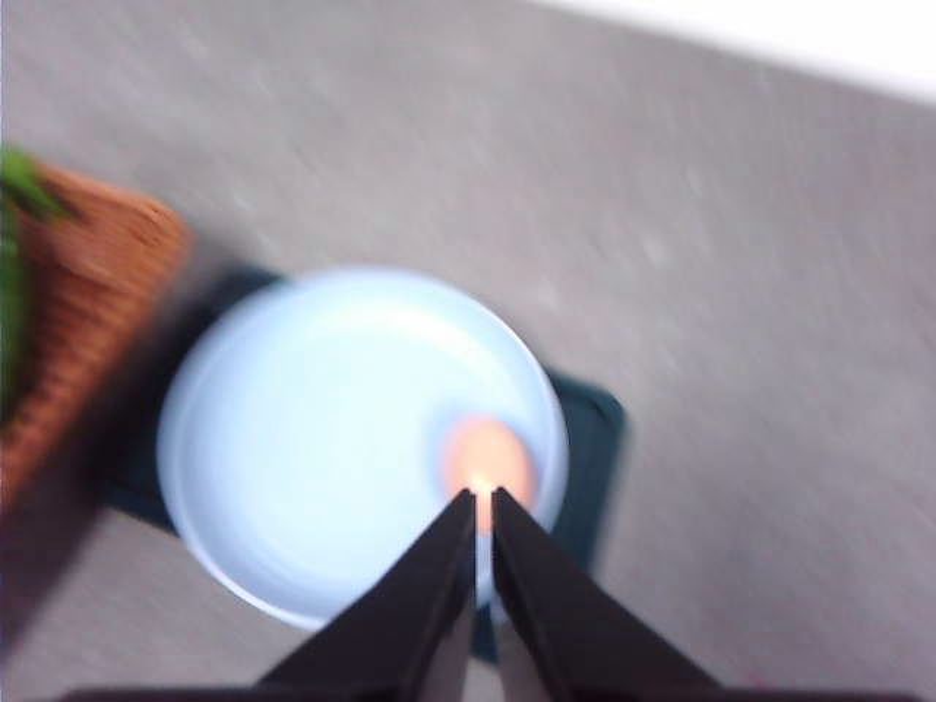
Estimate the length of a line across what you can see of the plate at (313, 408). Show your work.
Real size ~ 19.9 cm
Opposite edges: (170, 511), (530, 353)
Apparent size = sqrt((530 - 170)**2 + (511 - 353)**2) = 393 px
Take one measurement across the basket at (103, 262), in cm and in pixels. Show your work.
Real size ~ 16.6 cm
Opposite edges: (28, 481), (118, 189)
Apparent size = sqrt((118 - 28)**2 + (481 - 189)**2) = 306 px
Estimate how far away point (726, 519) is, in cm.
36.3
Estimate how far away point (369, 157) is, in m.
0.52
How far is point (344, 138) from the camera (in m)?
0.53
